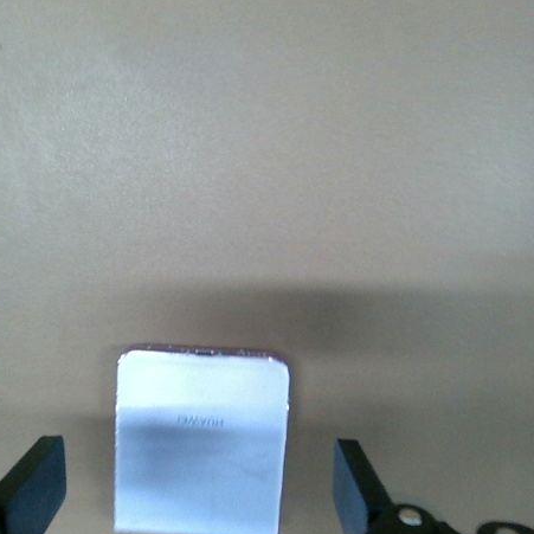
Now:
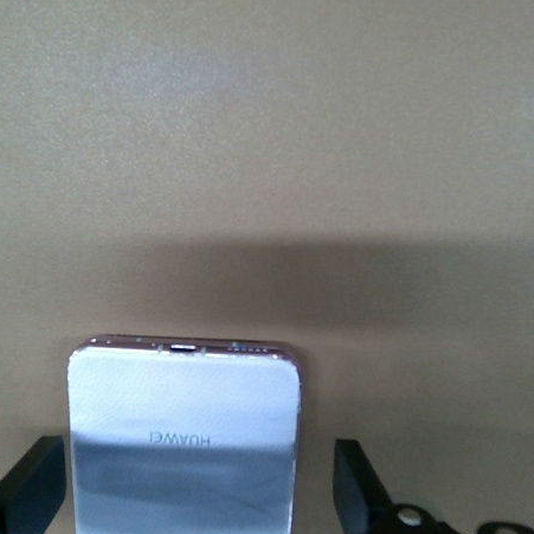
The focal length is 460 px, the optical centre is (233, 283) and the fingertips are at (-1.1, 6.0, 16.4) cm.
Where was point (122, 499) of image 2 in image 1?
[155, 468]
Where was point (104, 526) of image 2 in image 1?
[140, 488]
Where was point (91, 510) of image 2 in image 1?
[130, 476]
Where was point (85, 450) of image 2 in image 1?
[128, 429]
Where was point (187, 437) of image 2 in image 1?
[206, 419]
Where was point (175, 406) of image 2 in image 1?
[198, 396]
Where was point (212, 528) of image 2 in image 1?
[222, 491]
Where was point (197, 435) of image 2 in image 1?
[213, 417]
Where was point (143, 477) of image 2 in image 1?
[172, 450]
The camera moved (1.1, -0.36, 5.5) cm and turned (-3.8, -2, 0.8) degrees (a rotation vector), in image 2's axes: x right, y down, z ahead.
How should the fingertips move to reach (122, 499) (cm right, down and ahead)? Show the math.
Same point in image 1: (155, 468)
Lens distortion: small
Without the rotation = (155, 468) rotated by (3.8, 2, -0.8) degrees = (175, 434)
Shift in y = 434 - 499 = -65 px
Pixels from centre = 434 - 283 = 151 px
Depth = (focal length * move down - pixels from centre * move ahead) / shift = (460 * (-0.36) - 151 * 5.5) / (-65) = (-165.6 - 830.5) / (-65) = -996.1 / (-65) = 15.3 cm
Right of the camera = (x - centre x) * depth / focal length = (122 - 233) * 15.3 / 460 = -3.7 cm
Down from the camera = (y - centre y) * depth / focal length = (499 - 283) * 15.3 / 460 = 7.2 cm
From the fingertips = (right, down, depth) - fingertips = (-3.7, 7.2, 15.3) - (-1.1, 6.0, 16.4) = (-2.6, 1.2, -1.1) cm
Between the fingers? maybe
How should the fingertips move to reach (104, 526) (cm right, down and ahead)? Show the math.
Same point in image 1: (140, 488)
Lens distortion: small
Without the rotation = (140, 488) rotated by (3.8, 2, -0.8) degrees = (161, 452)
Shift in y = 452 - 526 = -74 px
Pixels from centre = 452 - 283 = 169 px
Depth = (focal length * move down - pixels from centre * move ahead) / shift = (460 * (-0.36) - 169 * 5.5) / (-74) = (-165.6 - 929.5) / (-74) = -1095.1 / (-74) = 14.8 cm
Right of the camera = (x - centre x) * depth / focal length = (104 - 233) * 14.8 / 460 = -4.2 cm
Down from the camera = (y - centre y) * depth / focal length = (526 - 283) * 14.8 / 460 = 7.8 cm
From the fingertips = (right, down, depth) - fingertips = (-4.2, 7.8, 14.8) - (-1.1, 6.0, 16.4) = (-3.1, 1.8, -1.6) cm
Between the fingers? maybe
